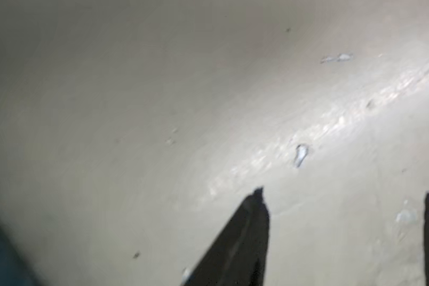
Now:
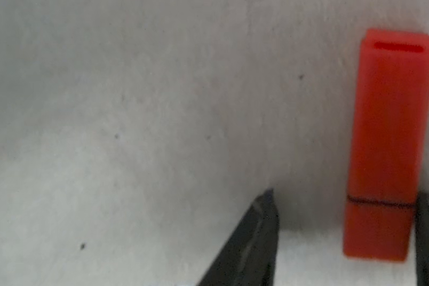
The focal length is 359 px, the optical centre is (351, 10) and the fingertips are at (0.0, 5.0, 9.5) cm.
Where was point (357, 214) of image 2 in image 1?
out of view
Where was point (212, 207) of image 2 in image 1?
[364, 0]
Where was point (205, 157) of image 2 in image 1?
out of view
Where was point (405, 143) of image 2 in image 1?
out of view
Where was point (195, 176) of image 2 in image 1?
out of view
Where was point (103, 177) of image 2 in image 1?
out of view
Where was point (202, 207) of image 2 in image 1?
[359, 0]
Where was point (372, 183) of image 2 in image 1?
out of view
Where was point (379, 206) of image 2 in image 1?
out of view
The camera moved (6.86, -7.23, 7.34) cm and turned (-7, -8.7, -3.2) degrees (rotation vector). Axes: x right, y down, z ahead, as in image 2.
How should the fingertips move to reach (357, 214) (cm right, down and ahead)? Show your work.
Same point in image 1: out of view, so can't triangulate
Depth ≈ 8.5 cm
Right of the camera ≈ 0.1 cm
Down from the camera ≈ 4.5 cm
Offset = (right, down, depth) - fingertips = (0.1, 4.5, 8.5) - (0.0, 5.0, 9.5) = (0.1, -0.5, -1.0) cm
Between the fingers? yes
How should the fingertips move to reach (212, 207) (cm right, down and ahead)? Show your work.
Same point in image 1: (364, 0)
Lens distortion: small
Corrected for the turn = (364, 0) rotated by (7, 8.7, 3.2) degrees = (422, -43)
Disparity in y = -43 - 207 = -250 px
Pixels from centre = -43 - 10 = -53 px
Depth = (focal length * move down - pixels from centre * move ahead) / disparity = (359 * (-7.23) - (-53) * 7.34) / (-250) = (-2595.57 - (-389.02)) / (-250) = -2206.55 / (-250) = 8.8 cm
Right of the camera ≈ -3.4 cm
Down from the camera ≈ 4.6 cm
Offset = (right, down, depth) - fingertips = (-3.4, 4.6, 8.8) - (0.0, 5.0, 9.5) = (-3.4, -0.4, -0.7) cm
Between the fingers? maybe
